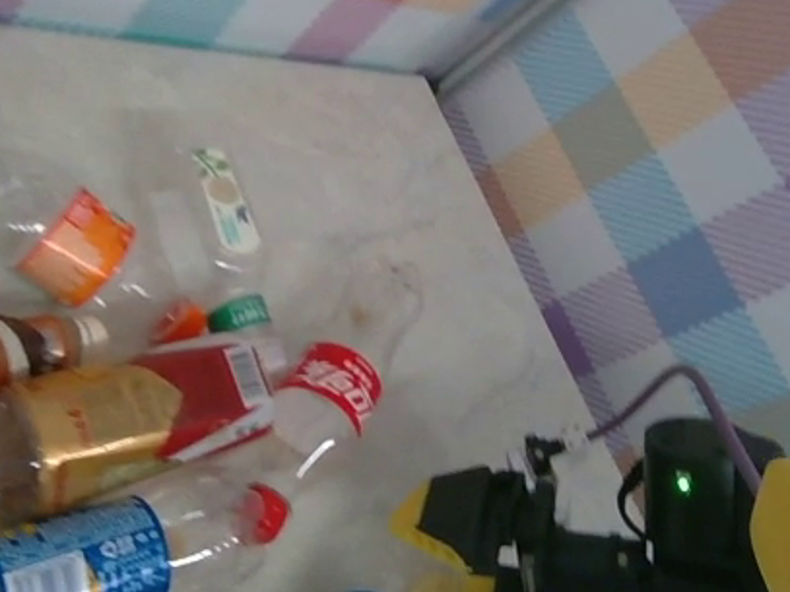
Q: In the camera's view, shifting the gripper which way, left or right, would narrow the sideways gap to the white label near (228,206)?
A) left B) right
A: A)
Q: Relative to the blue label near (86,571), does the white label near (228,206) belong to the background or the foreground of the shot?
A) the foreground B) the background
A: B)
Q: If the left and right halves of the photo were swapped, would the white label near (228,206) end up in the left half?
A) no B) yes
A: A)
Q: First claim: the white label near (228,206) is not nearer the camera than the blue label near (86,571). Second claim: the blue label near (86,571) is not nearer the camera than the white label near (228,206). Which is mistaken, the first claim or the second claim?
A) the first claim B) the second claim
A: B)
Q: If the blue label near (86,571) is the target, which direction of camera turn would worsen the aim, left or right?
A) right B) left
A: A)
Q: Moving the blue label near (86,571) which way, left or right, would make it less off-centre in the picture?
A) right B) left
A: A)
